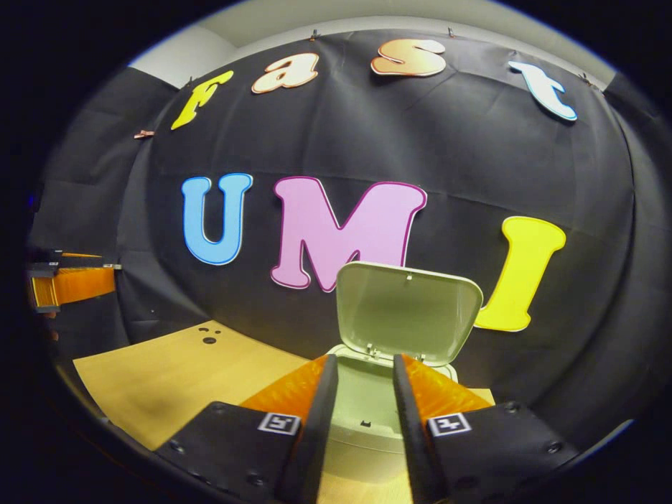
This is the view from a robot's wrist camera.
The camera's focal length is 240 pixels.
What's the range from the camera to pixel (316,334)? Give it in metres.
Somewhere near 0.59 m.
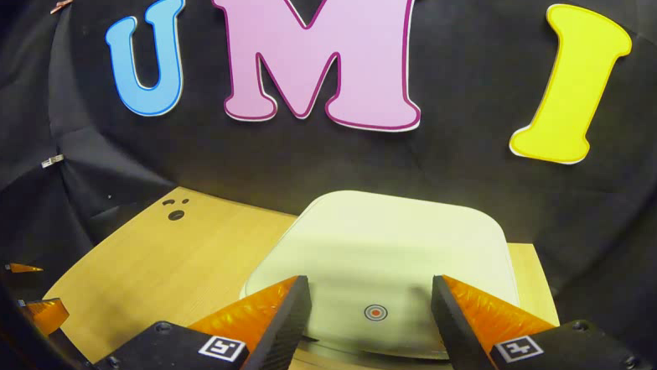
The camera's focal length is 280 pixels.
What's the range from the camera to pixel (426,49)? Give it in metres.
Somewhere near 0.29 m.
